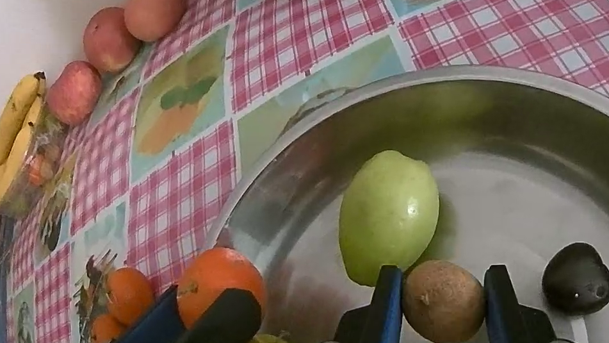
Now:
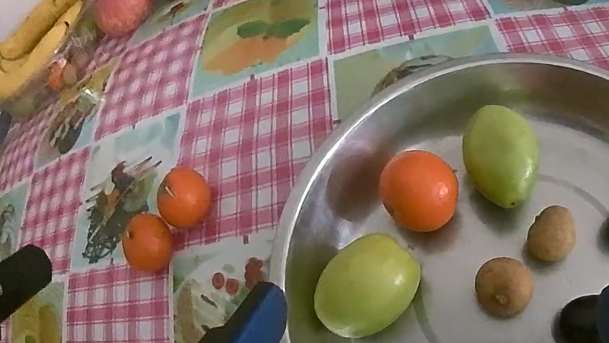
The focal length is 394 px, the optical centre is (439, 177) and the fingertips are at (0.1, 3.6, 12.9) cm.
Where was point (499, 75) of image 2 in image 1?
[391, 106]
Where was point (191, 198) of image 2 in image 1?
[129, 298]
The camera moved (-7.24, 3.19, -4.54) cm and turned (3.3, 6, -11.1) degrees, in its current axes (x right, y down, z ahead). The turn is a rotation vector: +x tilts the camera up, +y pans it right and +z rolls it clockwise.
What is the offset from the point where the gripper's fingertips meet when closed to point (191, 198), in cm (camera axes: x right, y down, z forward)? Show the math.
Same point in image 1: (129, 298)
Lens distortion: too large to triangulate
Estimated depth: about 19.6 cm
Right of the camera: about -14.4 cm
Down from the camera: about 1.2 cm
Offset = (right, down, depth) - fingertips = (-14.4, 1.2, 19.6) - (0.1, 3.6, 12.9) = (-14.5, -2.4, 6.7) cm
Between the fingers? no
